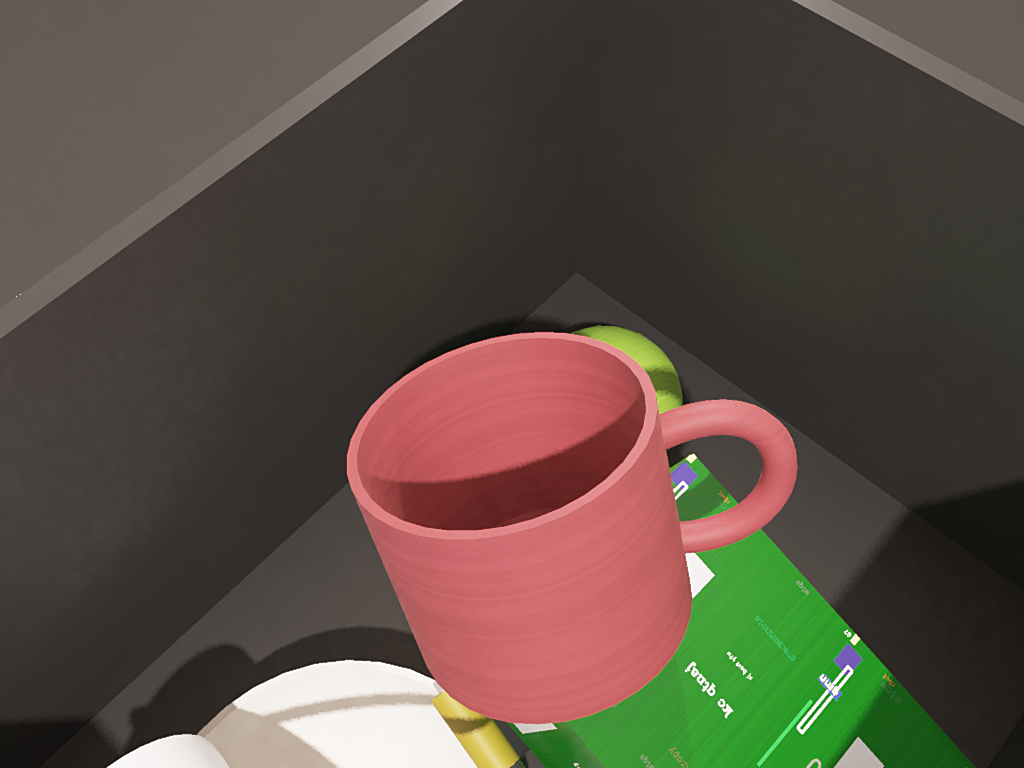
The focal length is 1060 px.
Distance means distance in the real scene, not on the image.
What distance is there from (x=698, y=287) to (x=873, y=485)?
123mm

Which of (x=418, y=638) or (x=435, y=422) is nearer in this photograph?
(x=418, y=638)

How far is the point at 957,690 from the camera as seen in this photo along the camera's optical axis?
44.1 cm

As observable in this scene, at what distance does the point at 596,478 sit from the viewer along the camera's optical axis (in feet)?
1.164

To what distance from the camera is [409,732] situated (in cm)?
41.8

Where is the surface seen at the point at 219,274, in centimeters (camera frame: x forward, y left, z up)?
(32.8, 9.1, 3.4)

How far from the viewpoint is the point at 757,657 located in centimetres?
35.8

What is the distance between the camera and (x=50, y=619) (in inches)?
14.61

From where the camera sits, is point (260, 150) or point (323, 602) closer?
point (260, 150)

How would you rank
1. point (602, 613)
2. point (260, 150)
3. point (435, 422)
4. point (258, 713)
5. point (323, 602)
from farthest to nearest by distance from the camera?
1. point (323, 602)
2. point (258, 713)
3. point (435, 422)
4. point (260, 150)
5. point (602, 613)

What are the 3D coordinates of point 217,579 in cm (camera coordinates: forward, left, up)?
(45.0, 12.6, -8.3)

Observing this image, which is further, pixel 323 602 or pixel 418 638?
pixel 323 602

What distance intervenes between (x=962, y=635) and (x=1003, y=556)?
0.039m

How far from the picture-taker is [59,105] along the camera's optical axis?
622mm

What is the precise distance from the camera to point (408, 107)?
0.352m

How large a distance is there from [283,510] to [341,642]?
0.062 meters

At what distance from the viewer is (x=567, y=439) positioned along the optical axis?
1.143ft

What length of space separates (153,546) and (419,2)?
41.1 cm

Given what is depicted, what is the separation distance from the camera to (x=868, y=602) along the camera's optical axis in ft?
1.511

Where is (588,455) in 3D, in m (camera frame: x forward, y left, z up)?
(0.349, -0.025, -0.024)

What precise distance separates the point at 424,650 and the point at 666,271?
243mm

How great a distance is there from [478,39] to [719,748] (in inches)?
9.81

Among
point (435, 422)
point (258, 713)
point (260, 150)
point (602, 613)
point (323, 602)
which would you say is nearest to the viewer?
point (602, 613)
